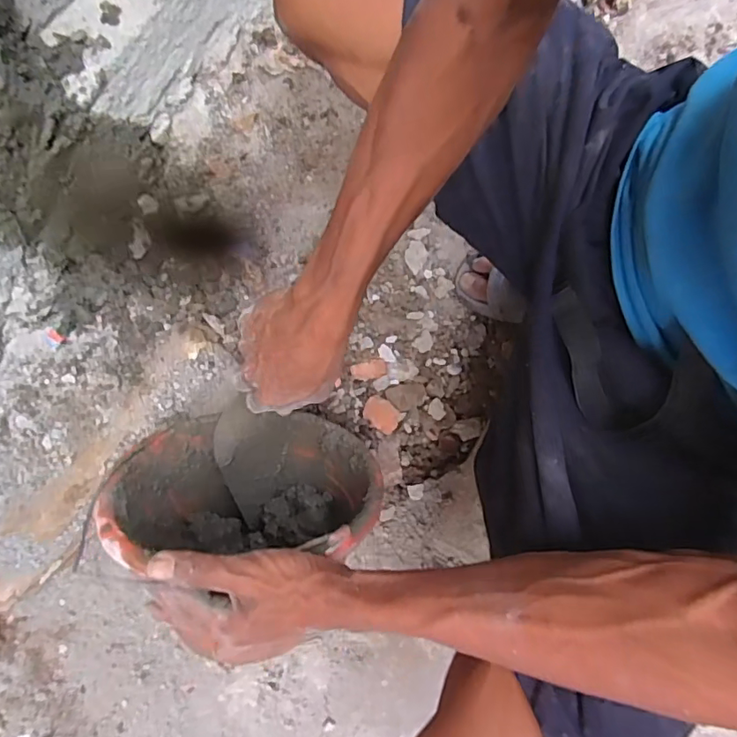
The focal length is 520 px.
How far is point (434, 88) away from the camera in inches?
12.07

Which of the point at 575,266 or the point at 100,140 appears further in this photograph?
the point at 100,140

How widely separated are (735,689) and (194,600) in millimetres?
317

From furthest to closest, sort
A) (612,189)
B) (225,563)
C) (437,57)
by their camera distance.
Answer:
(612,189)
(225,563)
(437,57)

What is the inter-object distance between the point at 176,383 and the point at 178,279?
0.487ft

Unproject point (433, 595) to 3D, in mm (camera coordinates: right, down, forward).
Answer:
(41, 142, 327)

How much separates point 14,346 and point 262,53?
47.8 cm

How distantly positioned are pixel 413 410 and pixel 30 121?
1.682 ft

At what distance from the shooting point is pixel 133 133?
2.009 feet

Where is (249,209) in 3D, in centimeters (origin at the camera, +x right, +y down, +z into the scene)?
(-15.8, -21.2, 69.4)

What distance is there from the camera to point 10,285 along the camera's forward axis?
57.0 cm

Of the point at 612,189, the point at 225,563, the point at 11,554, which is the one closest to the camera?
the point at 225,563

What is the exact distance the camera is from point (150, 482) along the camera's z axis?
52.0cm

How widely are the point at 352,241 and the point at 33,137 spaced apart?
0.376m

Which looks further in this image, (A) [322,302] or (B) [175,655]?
(B) [175,655]

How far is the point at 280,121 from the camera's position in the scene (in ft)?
2.335

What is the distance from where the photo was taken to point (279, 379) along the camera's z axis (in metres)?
0.410

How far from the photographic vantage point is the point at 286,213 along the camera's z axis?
2.308 feet

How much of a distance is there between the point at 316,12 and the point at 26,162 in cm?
31.9

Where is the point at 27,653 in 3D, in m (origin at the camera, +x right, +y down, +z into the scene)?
(-0.368, 0.308, 0.564)

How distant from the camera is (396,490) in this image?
644mm

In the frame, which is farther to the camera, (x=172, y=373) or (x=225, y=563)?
(x=172, y=373)

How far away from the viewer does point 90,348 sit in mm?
625
